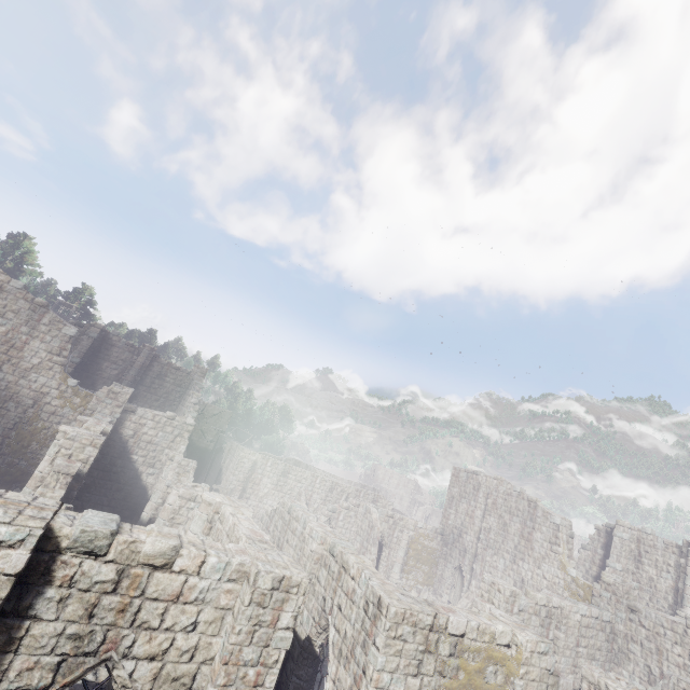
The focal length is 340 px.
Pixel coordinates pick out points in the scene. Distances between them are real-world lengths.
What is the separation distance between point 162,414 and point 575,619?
27.3 m

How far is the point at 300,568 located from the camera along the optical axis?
306 inches

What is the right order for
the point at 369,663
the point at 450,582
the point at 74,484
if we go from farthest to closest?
the point at 450,582 → the point at 74,484 → the point at 369,663

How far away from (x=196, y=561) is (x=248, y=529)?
2702mm

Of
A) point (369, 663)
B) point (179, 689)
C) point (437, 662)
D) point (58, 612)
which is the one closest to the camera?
point (58, 612)

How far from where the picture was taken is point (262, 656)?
684 centimetres

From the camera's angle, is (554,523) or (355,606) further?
(554,523)

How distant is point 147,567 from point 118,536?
0.81m

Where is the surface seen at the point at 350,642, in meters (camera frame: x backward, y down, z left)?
(-9.06, 7.80, -0.16)

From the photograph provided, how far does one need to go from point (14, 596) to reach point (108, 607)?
137 cm

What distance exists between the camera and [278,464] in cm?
3044

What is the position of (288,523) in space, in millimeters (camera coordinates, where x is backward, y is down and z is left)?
(-16422, 8493, 2694)

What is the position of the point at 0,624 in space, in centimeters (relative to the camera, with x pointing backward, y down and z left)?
(-533, 432, 532)

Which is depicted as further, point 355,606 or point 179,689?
point 355,606

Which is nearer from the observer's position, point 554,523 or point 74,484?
point 74,484

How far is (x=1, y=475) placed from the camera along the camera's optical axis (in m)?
19.8

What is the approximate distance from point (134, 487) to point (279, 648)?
2064 centimetres

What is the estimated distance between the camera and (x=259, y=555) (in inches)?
299

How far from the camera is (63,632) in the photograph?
223 inches

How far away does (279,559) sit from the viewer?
310 inches

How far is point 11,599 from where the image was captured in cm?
541

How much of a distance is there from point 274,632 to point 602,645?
74.0 feet

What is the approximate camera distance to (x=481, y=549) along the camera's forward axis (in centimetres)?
2880
